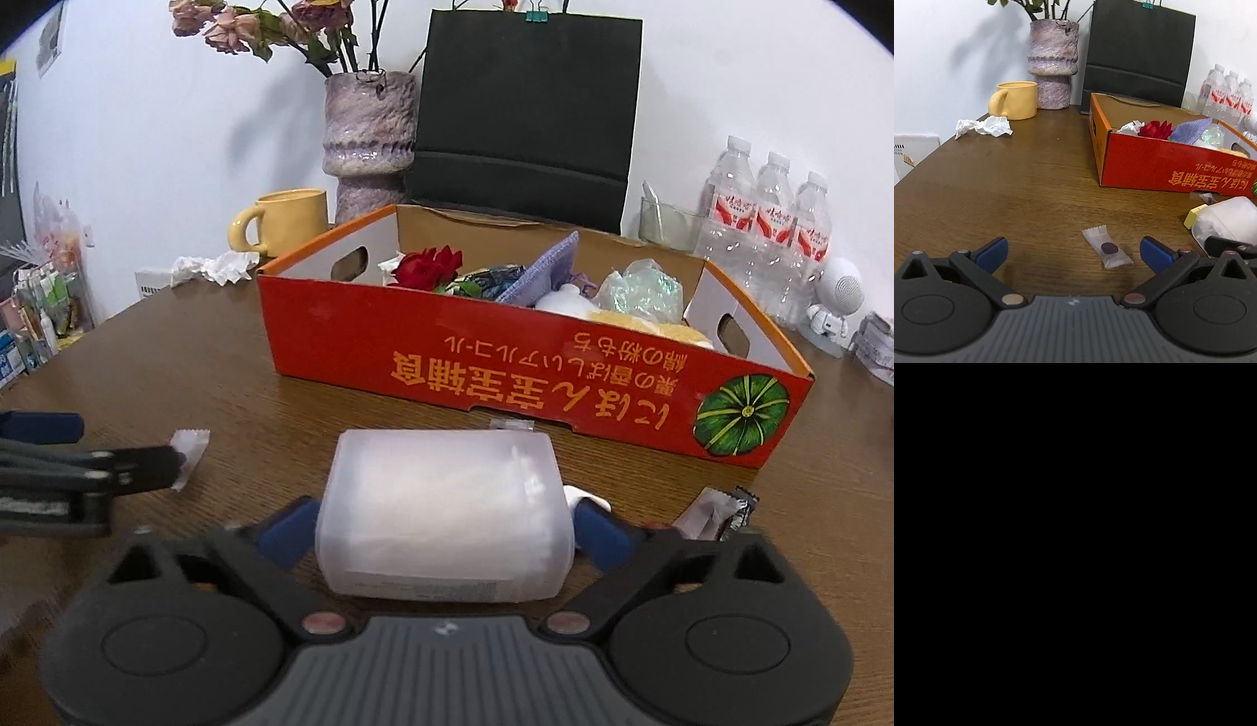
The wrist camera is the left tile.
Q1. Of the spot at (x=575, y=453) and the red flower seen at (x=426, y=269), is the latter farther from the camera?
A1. yes

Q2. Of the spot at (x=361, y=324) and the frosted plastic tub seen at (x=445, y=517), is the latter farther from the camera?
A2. no

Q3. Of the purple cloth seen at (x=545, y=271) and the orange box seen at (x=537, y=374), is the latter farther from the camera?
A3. no

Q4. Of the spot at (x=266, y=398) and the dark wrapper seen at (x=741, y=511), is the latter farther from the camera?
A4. no

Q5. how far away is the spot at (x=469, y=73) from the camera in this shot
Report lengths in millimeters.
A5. approx. 364 millimeters

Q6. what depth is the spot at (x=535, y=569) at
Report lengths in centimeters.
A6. approx. 12.2 centimeters

